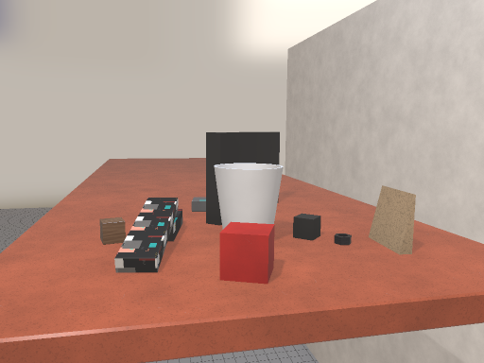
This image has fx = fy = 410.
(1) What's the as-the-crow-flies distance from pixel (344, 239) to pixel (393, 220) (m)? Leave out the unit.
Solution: 0.06
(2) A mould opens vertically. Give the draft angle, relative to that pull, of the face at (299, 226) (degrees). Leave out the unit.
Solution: 0
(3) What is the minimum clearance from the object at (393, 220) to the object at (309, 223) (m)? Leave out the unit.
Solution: 0.06
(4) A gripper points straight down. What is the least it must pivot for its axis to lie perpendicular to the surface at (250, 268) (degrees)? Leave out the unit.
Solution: 90
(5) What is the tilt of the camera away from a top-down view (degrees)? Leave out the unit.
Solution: 83
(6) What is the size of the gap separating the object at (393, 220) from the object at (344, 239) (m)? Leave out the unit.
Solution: 0.03
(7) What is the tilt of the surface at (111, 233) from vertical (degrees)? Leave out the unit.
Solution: 0
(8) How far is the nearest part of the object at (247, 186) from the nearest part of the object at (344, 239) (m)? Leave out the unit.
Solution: 0.08
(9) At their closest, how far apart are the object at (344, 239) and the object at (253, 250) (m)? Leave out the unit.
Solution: 0.12
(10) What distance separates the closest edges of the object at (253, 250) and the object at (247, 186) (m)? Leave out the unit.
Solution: 0.06
